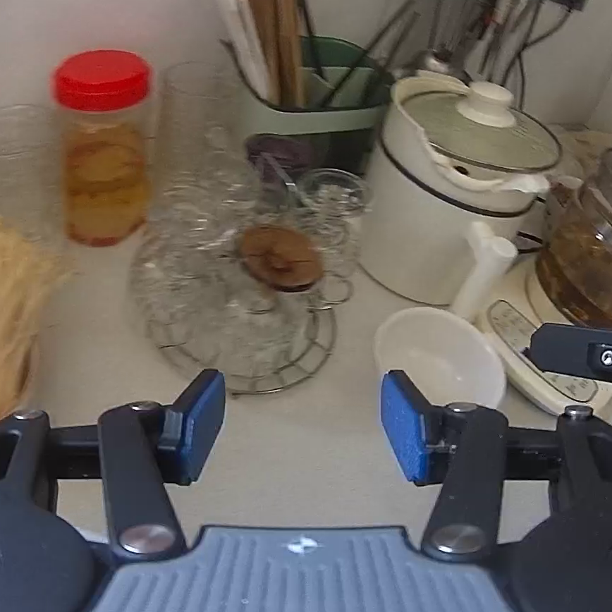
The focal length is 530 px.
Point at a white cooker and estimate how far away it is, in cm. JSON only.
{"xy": [455, 168], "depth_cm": 43.1}
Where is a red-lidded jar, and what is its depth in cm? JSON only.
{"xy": [103, 85], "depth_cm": 40.1}
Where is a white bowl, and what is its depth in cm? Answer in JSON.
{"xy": [448, 359], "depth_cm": 46.6}
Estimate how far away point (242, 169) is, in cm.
41.2
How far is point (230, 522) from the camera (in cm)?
33.0
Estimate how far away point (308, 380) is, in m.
0.435
